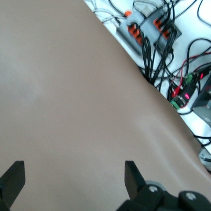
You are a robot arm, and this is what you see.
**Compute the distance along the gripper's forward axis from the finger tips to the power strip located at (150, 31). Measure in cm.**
32.2cm

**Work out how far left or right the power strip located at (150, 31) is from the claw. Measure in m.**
right: 0.187m

